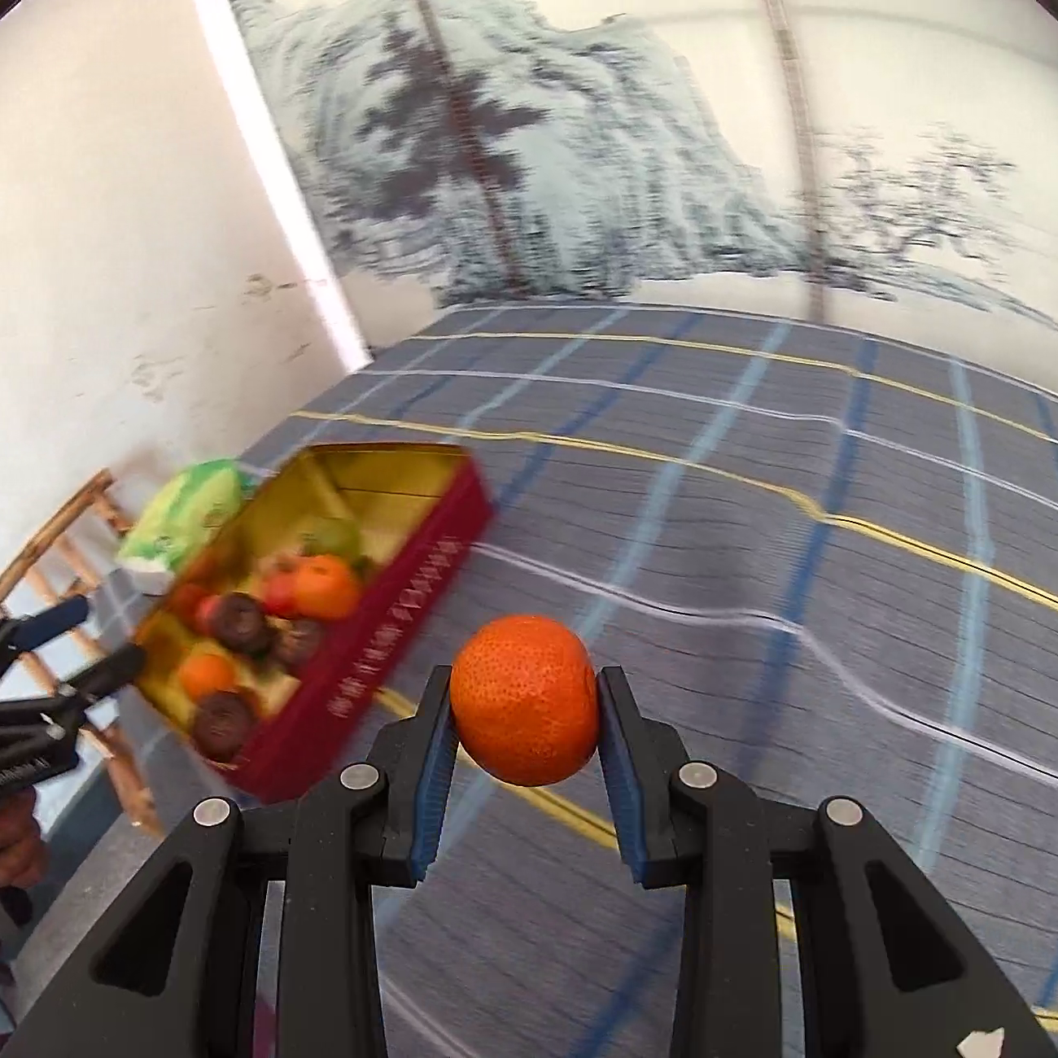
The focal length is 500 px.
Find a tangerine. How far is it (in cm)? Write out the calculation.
Position in the image: (522, 688)
Endpoints: (451, 708), (595, 692)
Span in the image = √((595 − 451)² + (708 − 692)²) = 145 px
Real span ≈ 3.1 cm
Depth = focal length × real span / span in the image = 500 × 3.1 / 145 = 10.7 cm
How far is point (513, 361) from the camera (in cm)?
52.6
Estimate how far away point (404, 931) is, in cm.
15.7
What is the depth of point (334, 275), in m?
0.972
